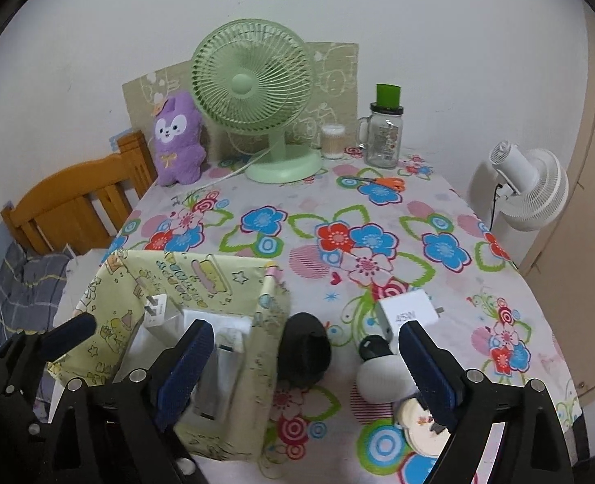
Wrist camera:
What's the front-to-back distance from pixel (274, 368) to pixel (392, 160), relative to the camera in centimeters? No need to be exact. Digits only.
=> 31
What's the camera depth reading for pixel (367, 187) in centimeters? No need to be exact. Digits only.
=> 46
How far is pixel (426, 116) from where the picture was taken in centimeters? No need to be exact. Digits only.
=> 56
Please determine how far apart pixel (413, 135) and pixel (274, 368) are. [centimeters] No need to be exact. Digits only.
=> 67
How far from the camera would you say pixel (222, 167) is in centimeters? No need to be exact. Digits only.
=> 57
